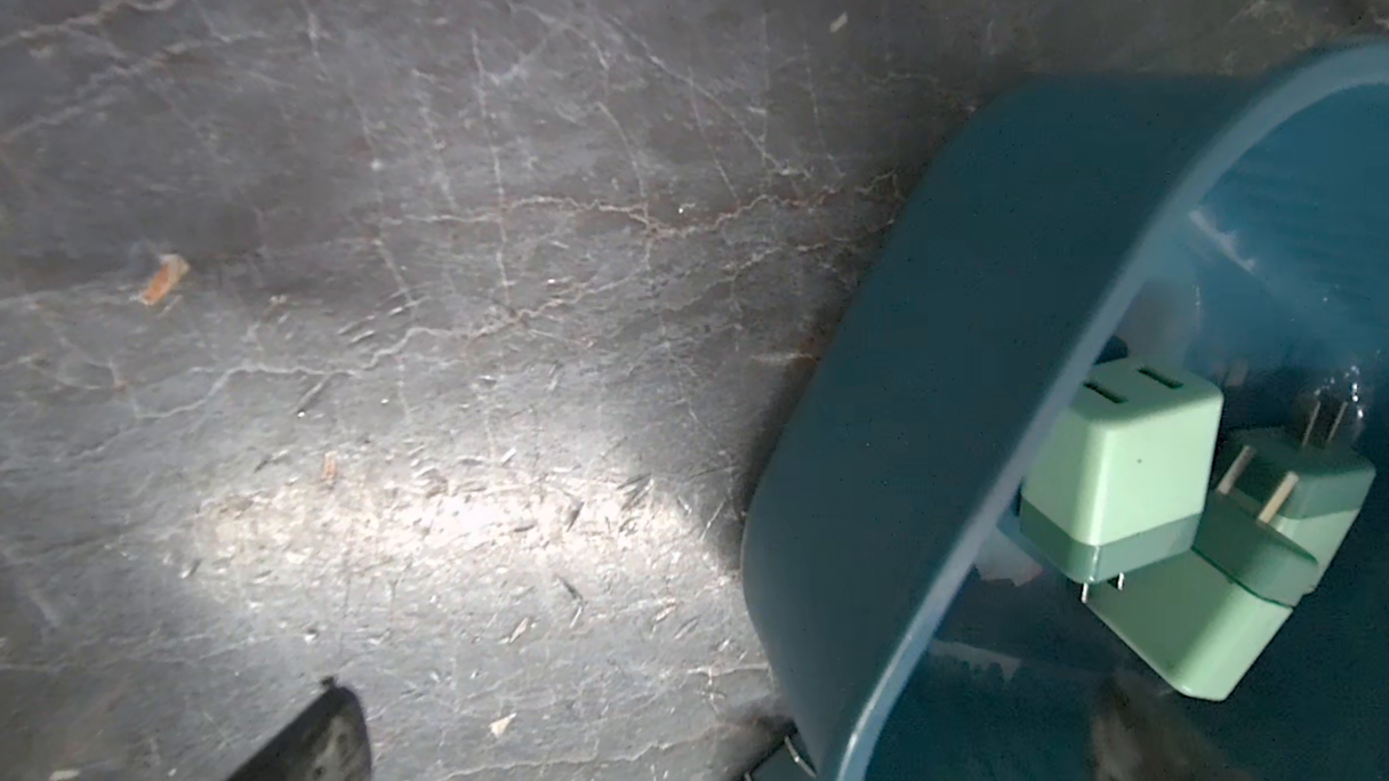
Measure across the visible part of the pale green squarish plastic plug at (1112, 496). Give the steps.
Real span ≈ 5.7 cm
Opposite edges: (1085, 588), (1154, 362)
Span in the image = √((1154 − 1085)² + (588 − 362)²) = 236 px
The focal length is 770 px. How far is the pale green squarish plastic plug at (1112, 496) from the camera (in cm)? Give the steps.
Depth = focal length × real span / span in the image = 770 × 5.7 / 236 = 18.6 cm
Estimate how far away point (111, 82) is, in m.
0.106
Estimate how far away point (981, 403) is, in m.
0.115
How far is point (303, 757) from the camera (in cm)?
8.4
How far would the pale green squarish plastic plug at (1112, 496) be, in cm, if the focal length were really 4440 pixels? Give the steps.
Depth = focal length × real span / span in the image = 4440 × 5.7 / 236 = 107.2 cm
